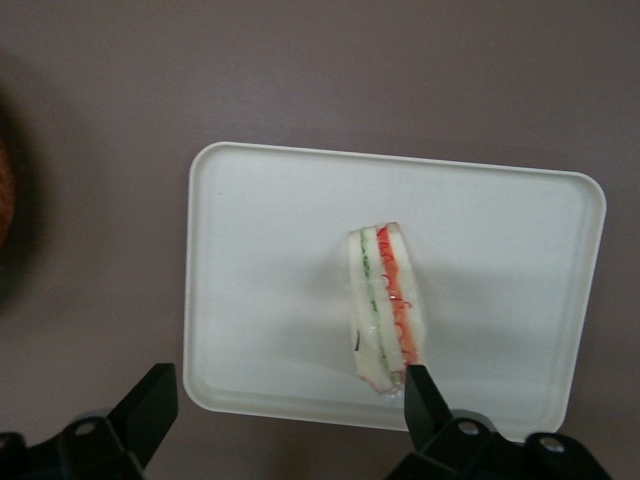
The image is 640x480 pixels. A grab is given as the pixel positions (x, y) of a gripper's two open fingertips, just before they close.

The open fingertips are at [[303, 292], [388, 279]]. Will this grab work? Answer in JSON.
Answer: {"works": false, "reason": "finger_hits_object"}

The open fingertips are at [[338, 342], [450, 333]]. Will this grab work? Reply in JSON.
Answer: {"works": true}

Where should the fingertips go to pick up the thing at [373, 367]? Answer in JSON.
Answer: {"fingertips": [[349, 340], [439, 331]]}

